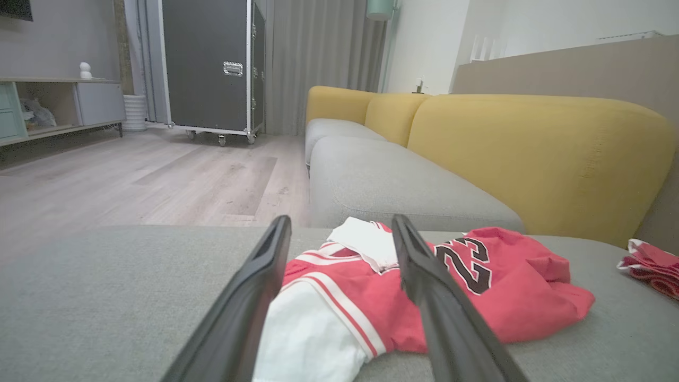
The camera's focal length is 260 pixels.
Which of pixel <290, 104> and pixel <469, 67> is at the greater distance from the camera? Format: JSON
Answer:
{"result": "pixel <290, 104>"}
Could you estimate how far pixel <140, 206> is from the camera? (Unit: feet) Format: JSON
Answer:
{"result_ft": 3.9}
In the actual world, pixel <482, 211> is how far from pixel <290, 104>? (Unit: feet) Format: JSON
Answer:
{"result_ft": 10.3}
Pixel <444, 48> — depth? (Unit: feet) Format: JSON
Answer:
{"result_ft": 6.0}
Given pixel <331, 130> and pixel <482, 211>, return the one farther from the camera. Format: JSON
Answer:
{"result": "pixel <331, 130>"}
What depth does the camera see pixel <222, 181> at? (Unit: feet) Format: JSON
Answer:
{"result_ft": 5.2}
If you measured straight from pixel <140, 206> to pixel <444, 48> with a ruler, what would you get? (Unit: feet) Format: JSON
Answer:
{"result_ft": 7.0}
